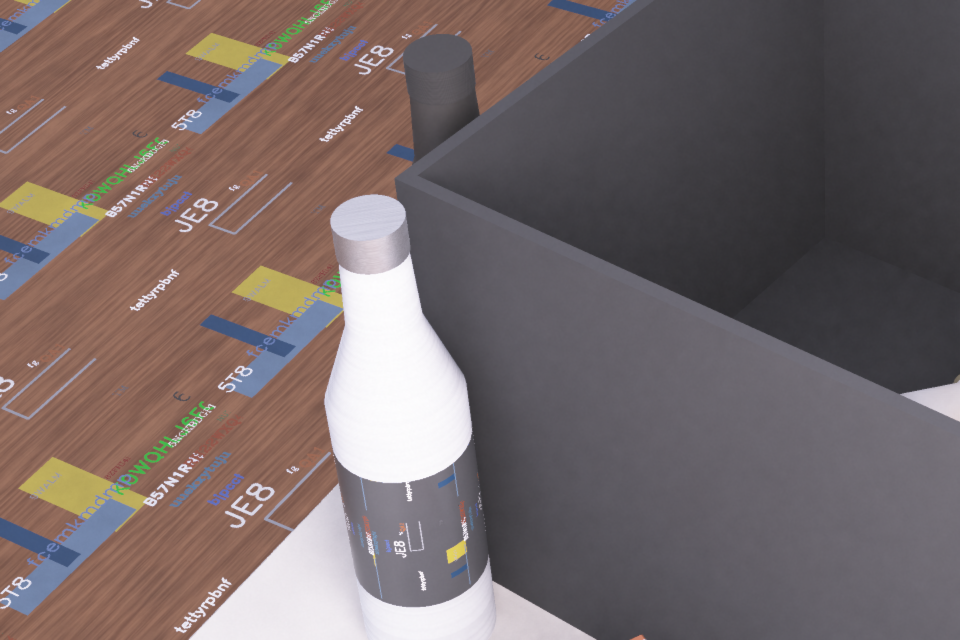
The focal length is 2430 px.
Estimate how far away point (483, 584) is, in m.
1.075
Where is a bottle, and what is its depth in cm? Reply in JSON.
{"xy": [403, 444], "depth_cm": 99.8}
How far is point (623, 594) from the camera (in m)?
1.052
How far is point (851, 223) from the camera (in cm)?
127.0
